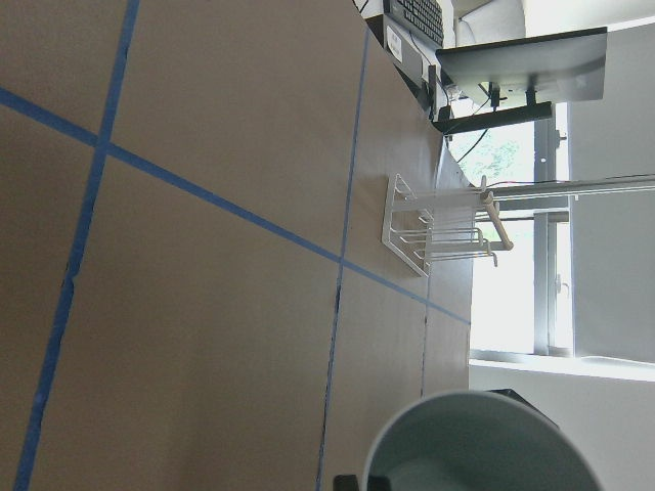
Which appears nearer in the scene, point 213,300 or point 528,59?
point 213,300

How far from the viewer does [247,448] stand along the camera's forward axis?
50.2cm

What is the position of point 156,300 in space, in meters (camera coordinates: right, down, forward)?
(-0.145, 0.044, 0.402)

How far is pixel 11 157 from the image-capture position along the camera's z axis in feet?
0.999

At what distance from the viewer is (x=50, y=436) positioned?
32.2 centimetres

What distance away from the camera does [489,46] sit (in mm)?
964

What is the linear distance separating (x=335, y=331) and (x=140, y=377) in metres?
0.330

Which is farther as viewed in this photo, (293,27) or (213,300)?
(293,27)

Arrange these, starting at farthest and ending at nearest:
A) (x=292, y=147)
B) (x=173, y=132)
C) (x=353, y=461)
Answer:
(x=353, y=461) → (x=292, y=147) → (x=173, y=132)

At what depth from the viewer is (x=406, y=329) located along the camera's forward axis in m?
0.922

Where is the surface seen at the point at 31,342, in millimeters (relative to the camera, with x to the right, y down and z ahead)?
(-196, 62, 313)

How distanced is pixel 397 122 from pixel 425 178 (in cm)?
17.8

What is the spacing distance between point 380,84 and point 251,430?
0.602 metres

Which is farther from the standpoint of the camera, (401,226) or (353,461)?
(401,226)

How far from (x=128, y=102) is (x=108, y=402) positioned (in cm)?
23.5

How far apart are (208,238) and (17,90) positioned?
7.71 inches

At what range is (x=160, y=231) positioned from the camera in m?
0.408

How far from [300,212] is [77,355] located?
12.64 inches

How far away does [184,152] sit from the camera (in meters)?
0.432

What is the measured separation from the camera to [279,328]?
1.824 ft

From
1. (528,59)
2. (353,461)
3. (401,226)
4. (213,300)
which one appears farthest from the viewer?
(528,59)

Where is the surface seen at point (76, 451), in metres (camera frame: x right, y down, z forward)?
(-0.179, 0.145, 0.338)

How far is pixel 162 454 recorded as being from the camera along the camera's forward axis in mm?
404
